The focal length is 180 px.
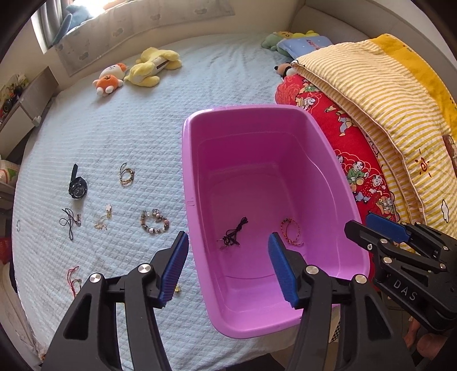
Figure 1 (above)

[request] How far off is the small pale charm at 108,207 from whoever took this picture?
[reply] 38.6 centimetres
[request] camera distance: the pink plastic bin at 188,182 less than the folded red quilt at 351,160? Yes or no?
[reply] Yes
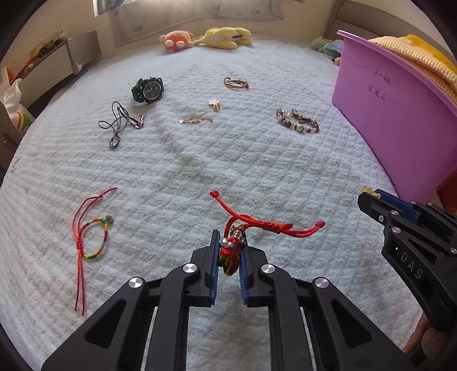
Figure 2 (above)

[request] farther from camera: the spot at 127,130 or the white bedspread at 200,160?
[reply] The spot at 127,130
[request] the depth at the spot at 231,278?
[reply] 13.3 centimetres
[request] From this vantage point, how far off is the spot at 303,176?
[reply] 19.6 centimetres
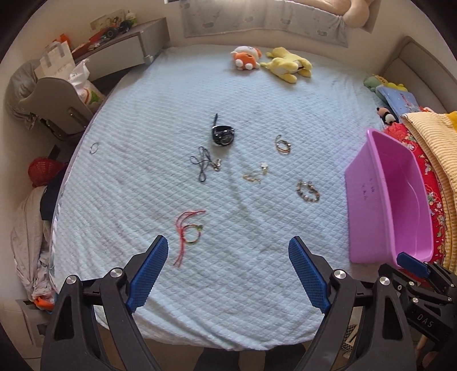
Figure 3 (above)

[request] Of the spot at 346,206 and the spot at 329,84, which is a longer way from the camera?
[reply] The spot at 329,84
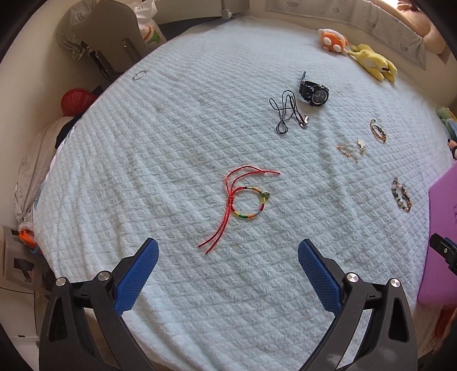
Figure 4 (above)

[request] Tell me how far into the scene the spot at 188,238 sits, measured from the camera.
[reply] 22.2 centimetres
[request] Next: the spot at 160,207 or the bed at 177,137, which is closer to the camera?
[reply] The spot at 160,207
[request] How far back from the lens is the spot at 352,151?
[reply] 26.5 centimetres
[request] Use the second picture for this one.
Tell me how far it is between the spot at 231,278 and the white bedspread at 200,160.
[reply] 13.2 centimetres
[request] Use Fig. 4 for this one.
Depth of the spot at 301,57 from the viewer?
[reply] 41.6 centimetres
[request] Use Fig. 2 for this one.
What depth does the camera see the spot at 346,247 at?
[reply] 14.9 centimetres
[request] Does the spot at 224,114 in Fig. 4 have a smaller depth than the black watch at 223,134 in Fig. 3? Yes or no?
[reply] Yes
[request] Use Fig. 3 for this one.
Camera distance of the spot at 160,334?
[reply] 29.3 centimetres
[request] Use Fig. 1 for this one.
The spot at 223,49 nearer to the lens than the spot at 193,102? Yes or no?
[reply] No
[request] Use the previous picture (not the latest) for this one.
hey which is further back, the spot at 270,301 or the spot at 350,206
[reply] The spot at 350,206
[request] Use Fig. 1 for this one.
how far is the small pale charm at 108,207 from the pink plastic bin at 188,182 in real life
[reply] 31.3 centimetres
